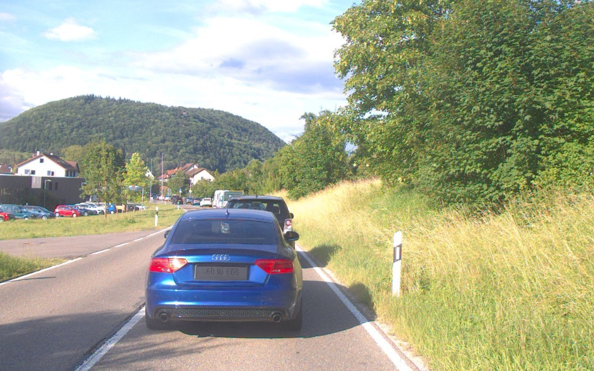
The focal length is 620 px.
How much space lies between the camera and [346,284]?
1174cm

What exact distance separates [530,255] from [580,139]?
9.71 metres

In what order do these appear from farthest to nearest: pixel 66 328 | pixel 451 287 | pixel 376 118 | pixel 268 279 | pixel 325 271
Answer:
pixel 376 118, pixel 325 271, pixel 451 287, pixel 66 328, pixel 268 279

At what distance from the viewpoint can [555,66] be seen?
1621cm

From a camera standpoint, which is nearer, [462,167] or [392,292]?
[392,292]

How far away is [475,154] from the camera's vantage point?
17.9 metres

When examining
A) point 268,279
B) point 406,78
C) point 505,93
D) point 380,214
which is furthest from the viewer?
point 380,214

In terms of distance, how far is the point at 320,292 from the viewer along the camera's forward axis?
34.6ft

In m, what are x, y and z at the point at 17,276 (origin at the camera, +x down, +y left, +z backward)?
(1.67, 5.34, -11.76)

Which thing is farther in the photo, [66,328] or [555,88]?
[555,88]

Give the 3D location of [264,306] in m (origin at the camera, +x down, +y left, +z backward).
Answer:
(1.19, 0.33, -6.41)

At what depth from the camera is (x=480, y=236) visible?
11.3 m

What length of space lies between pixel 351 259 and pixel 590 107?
23.2ft

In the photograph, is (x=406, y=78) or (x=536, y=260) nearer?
(x=536, y=260)

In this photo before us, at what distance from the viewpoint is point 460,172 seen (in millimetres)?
18862

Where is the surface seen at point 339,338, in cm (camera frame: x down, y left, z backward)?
(163, -48, -695)

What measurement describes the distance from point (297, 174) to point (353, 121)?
36519 millimetres

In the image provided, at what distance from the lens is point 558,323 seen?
20.5 ft

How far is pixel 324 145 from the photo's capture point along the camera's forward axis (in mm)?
57591

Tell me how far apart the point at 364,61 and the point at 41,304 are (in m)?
17.4

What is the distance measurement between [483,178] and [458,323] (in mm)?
11930

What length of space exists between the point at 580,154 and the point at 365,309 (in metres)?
9.52

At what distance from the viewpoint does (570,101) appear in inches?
624
